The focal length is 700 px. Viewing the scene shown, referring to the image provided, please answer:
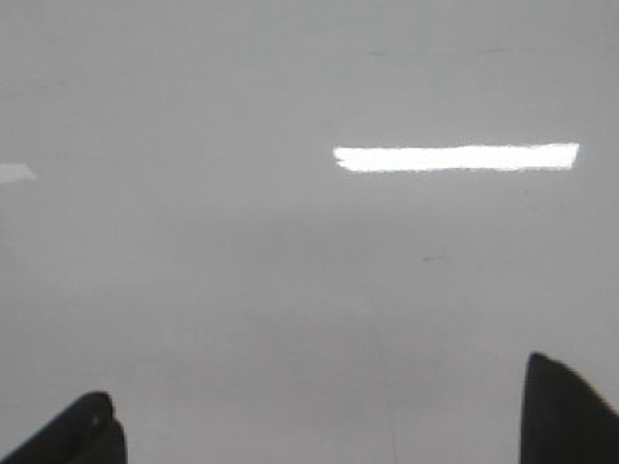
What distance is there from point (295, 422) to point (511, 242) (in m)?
0.14

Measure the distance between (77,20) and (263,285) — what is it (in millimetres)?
162

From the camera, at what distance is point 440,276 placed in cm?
33.8

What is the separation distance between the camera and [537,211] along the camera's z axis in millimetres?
332

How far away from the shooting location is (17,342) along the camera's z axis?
0.37 metres

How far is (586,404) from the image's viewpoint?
0.10m

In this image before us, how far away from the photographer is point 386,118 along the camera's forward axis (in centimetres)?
33.9

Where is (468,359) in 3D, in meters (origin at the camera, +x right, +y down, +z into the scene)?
(0.077, 0.062, 0.338)

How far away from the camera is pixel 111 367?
0.36 meters

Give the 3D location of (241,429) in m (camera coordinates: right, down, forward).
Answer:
(-0.035, 0.100, 0.354)

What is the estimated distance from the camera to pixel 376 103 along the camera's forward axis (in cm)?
33.9

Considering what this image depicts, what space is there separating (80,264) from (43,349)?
1.95 inches

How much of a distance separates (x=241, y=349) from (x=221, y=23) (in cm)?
16.2

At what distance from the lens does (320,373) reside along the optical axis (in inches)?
13.68

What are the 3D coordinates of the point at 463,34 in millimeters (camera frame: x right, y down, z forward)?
(72, -92, 332)

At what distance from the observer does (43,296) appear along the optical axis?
366mm

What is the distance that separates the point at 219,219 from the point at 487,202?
0.13 m
